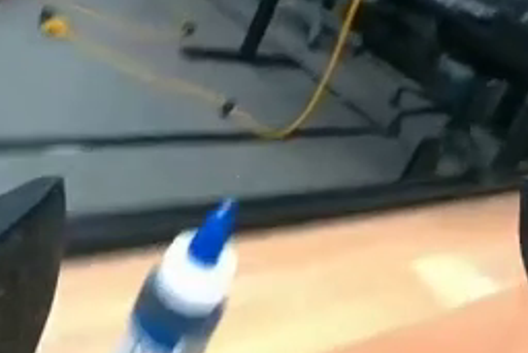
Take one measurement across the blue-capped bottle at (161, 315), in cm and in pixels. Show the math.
Physical span: about 3.1 cm
Edge pixels: (136, 303), (206, 338)
Apparent span = sqrt((206 - 136)^2 + (338 - 303)^2) = 78 px
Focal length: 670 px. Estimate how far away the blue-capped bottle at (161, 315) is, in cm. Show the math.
Distance from the camera = focal length * physical span / apparent span = 670 * 3.1 / 78 = 26.6 cm
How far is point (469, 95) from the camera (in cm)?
360.5
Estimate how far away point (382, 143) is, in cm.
295.8
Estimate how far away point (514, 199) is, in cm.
69.1
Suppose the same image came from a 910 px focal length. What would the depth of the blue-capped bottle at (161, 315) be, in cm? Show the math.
Distance from the camera = focal length * physical span / apparent span = 910 * 3.1 / 78 = 36.2 cm
